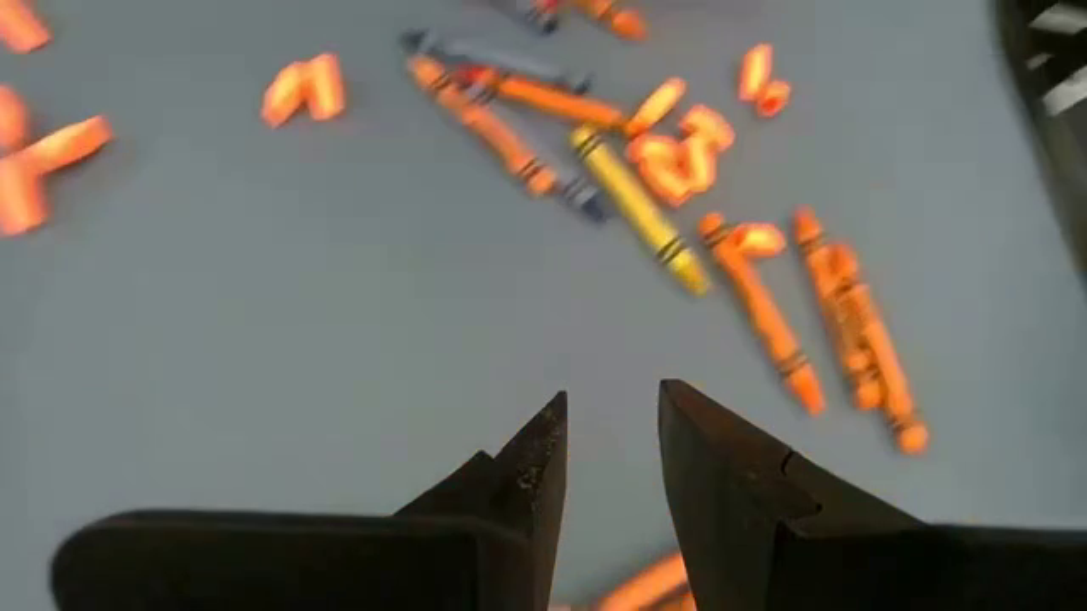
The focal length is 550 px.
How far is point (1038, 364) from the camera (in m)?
0.239
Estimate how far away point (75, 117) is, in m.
0.218
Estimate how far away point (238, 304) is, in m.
0.196
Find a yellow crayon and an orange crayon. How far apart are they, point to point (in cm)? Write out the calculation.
Yellow crayon: at (617, 179), depth ≈ 23.7 cm
Orange crayon: at (771, 328), depth ≈ 21.8 cm
Difference in the image plane ≈ 8.7 cm
Depth difference = 23.7 - 21.8 = 1.9 cm
Straight-line distance = √(difference in the image plane² + depth difference²) = √(8.7² + 1.9²) = 8.9 cm
